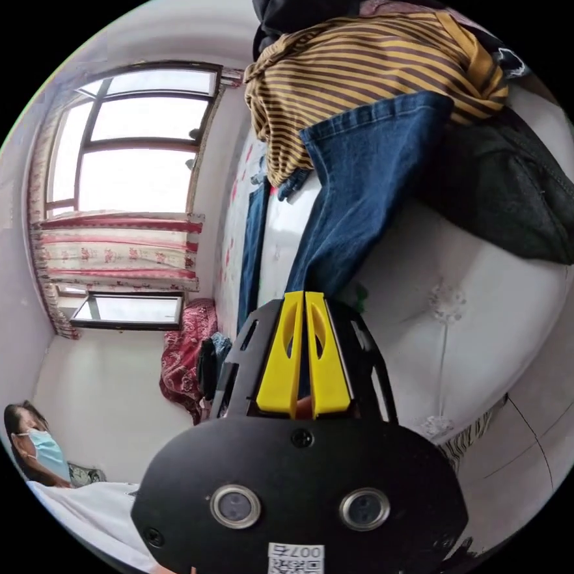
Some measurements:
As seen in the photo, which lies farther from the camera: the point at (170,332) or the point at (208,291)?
The point at (208,291).

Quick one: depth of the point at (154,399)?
1.43 m.

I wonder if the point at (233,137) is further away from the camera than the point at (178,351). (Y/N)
N.

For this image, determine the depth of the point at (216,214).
1.72 m.

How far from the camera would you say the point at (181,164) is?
1.47 m.

